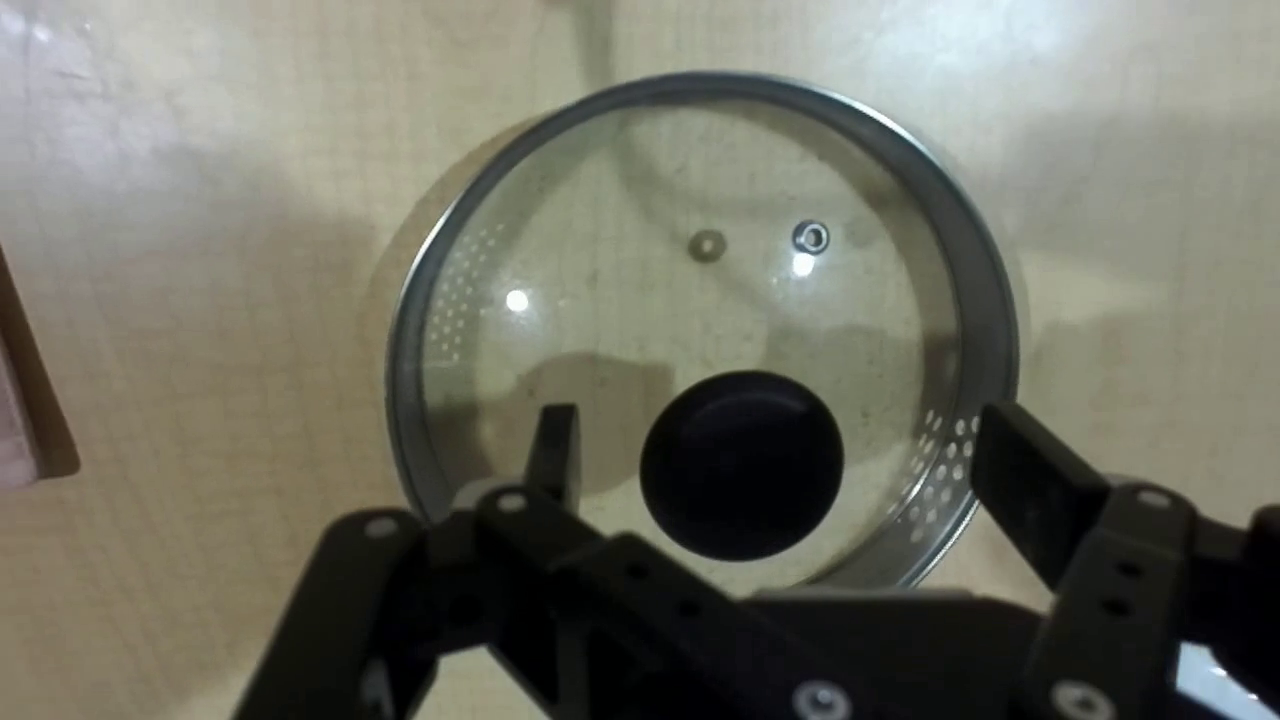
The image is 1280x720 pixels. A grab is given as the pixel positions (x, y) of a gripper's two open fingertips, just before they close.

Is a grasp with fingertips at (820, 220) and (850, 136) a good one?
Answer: No

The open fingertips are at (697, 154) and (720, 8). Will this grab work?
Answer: Yes

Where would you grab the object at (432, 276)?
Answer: [[791, 141], [822, 53]]

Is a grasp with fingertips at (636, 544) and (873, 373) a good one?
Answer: Yes

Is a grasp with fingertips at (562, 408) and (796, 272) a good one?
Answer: No

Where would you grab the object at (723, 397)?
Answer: [[607, 487], [840, 371]]

